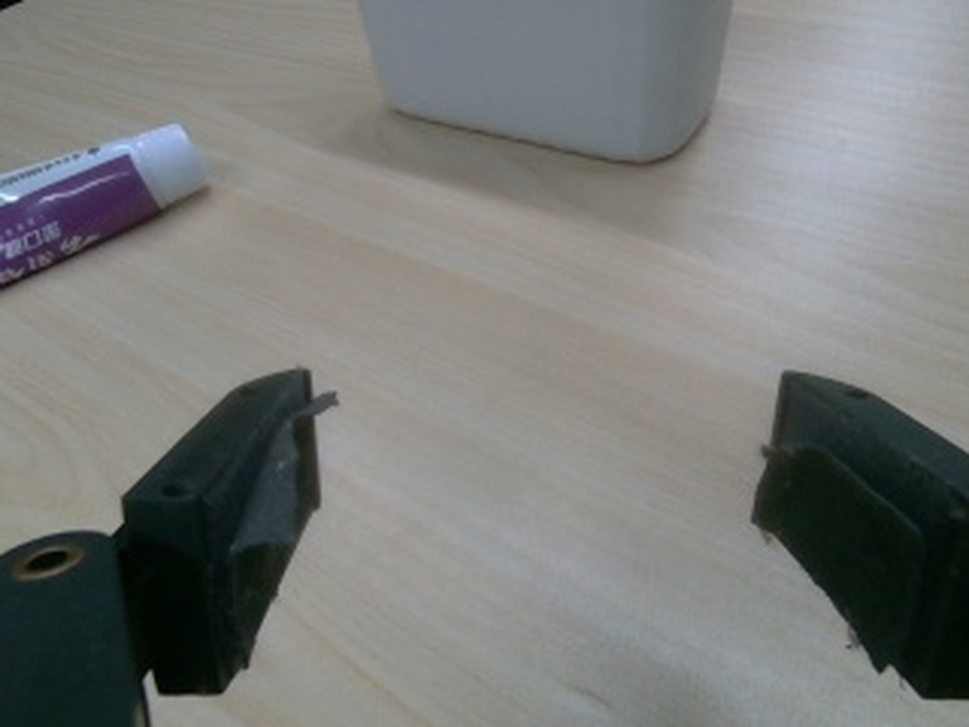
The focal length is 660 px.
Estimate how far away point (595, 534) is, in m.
0.16
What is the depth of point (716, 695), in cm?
13.5
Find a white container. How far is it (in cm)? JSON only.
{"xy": [582, 77], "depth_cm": 23.7}
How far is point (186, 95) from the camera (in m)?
0.34
